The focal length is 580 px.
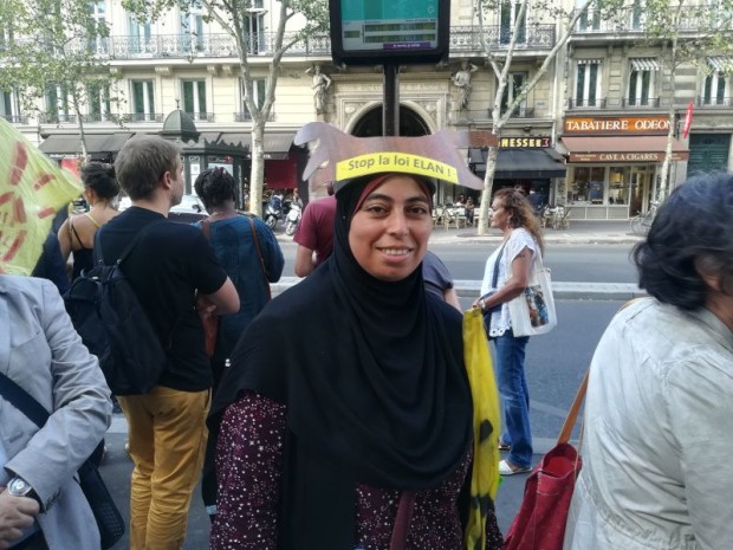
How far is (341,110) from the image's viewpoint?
26453 millimetres

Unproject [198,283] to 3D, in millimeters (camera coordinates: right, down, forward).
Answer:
(-779, 38, 2697)

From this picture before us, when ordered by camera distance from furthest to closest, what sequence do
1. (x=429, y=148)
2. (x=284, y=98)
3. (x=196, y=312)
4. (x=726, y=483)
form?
(x=284, y=98), (x=196, y=312), (x=429, y=148), (x=726, y=483)

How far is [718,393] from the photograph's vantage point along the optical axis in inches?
51.7

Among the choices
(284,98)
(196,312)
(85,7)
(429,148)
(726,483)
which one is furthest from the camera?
(284,98)

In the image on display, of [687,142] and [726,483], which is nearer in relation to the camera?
[726,483]

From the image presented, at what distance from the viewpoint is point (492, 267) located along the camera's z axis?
4.14 m

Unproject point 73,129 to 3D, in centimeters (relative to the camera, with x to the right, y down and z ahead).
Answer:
(-1422, -707, 2834)

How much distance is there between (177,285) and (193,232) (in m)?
0.25

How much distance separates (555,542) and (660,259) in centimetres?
89

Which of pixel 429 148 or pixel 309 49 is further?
pixel 309 49

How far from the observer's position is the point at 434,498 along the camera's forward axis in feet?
5.03

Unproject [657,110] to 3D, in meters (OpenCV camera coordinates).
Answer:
(12.41, -7.00, 24.84)

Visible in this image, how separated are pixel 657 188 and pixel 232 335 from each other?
25833 mm

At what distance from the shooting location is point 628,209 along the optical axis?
25.8 meters

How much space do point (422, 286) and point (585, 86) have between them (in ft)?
88.3

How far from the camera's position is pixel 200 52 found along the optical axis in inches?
1047

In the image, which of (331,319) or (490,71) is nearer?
(331,319)

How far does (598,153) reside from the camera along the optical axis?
2428 cm

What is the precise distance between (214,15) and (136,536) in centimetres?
1728

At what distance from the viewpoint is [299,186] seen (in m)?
27.4

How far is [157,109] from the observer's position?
27453 millimetres

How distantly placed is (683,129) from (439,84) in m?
10.1
